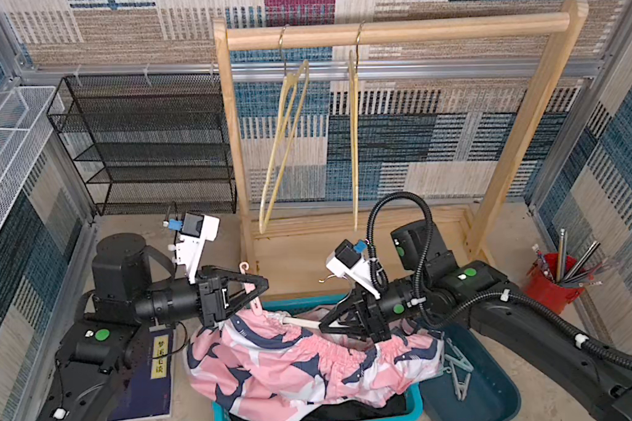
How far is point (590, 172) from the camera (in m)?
1.046
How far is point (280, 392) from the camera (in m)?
0.740
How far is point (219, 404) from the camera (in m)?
0.781
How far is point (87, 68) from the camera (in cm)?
94.2
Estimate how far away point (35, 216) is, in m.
1.035
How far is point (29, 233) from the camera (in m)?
1.004
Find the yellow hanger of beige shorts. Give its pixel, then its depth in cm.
(282, 144), 113.5 cm
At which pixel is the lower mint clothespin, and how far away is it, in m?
(457, 357), 0.941 m
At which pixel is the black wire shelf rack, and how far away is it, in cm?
(141, 144), 111.6 cm
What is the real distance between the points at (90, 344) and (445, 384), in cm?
68.0
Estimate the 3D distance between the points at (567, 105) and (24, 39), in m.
1.157
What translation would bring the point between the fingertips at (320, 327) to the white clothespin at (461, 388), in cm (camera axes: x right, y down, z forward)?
28.0, 14.3, 16.3
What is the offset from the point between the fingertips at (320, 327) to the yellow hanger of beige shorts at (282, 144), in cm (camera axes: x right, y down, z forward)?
-7.1, -37.8, 40.0
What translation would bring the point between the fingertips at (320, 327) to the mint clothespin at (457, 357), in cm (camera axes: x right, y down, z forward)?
28.7, 9.4, 20.5
